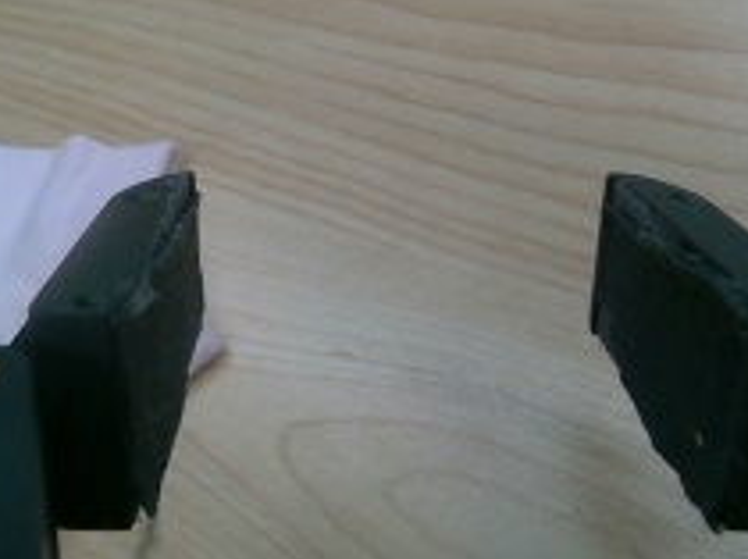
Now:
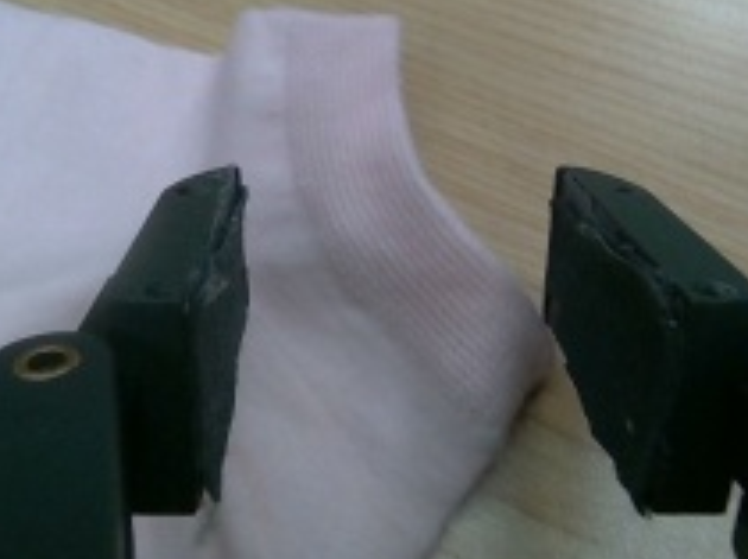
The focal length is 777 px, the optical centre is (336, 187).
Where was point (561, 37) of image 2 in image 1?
out of view
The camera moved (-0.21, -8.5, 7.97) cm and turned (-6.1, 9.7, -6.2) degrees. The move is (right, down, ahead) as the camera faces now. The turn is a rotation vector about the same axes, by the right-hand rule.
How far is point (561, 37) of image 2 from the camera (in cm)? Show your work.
Same point in image 1: out of view, so can't triangulate
Depth by eye ≈ 14.4 cm
